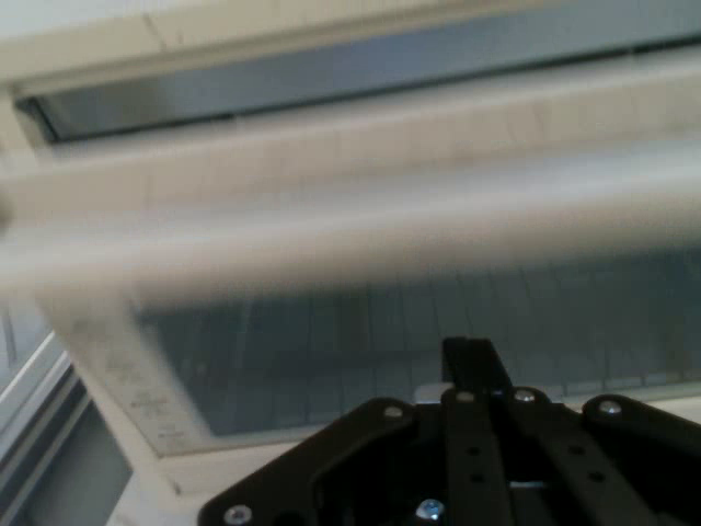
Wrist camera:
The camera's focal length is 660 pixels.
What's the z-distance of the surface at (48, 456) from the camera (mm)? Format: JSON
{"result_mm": 541}
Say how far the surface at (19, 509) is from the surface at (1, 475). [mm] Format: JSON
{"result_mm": 33}
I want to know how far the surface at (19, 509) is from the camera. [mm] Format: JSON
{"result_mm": 504}
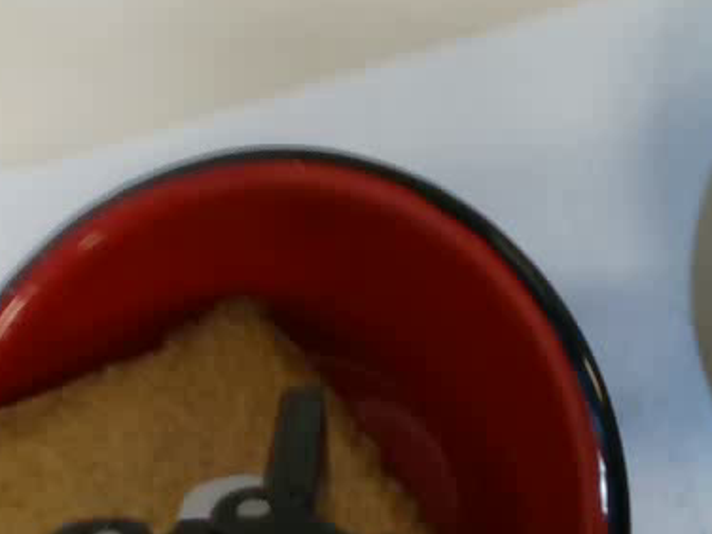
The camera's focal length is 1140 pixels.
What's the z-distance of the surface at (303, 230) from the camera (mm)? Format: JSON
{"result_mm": 263}
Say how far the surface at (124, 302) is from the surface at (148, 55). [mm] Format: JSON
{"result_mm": 104}
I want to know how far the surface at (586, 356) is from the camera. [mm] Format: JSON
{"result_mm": 228}
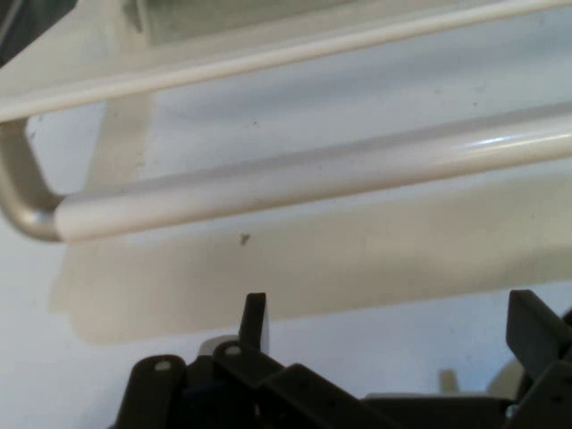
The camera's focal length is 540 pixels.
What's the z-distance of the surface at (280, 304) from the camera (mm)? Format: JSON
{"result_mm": 301}
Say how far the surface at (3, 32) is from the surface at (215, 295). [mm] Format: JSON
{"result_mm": 317}
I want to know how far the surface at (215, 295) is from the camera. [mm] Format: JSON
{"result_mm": 311}
